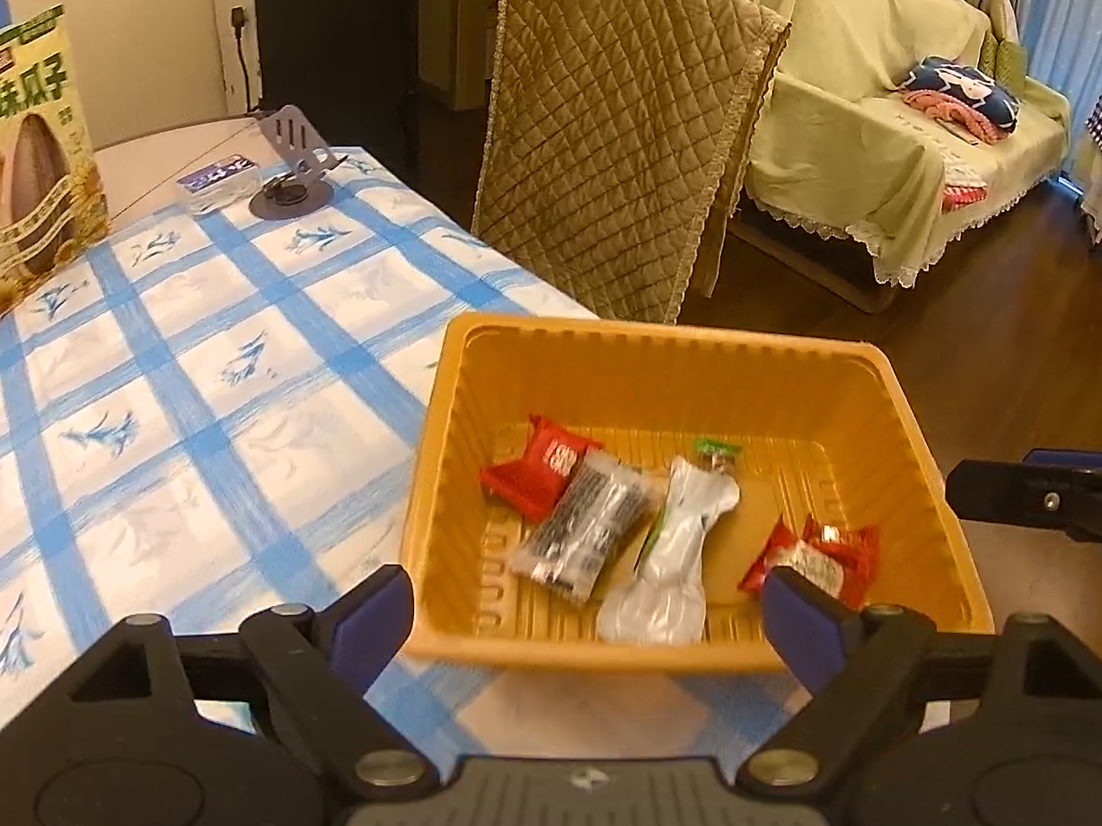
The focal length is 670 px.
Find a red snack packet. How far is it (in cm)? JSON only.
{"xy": [533, 482], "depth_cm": 36.6}
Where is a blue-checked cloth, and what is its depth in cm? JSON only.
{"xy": [189, 430], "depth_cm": 38.5}
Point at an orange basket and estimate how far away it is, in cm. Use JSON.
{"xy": [822, 426], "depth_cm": 42.6}
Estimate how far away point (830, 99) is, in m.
1.636
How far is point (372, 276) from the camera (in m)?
0.518
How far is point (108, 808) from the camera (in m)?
0.044
